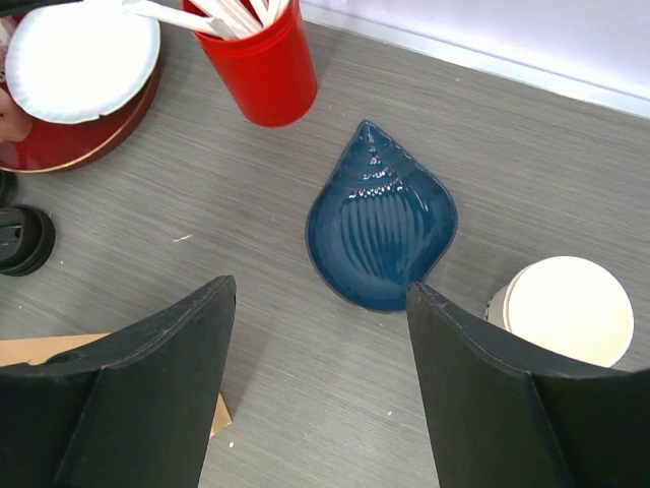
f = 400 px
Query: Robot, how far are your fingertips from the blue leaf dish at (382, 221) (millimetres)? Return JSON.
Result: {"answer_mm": 301}
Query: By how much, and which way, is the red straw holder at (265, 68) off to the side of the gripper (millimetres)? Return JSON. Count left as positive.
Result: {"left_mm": 59}
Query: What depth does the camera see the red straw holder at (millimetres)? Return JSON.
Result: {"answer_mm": 392}
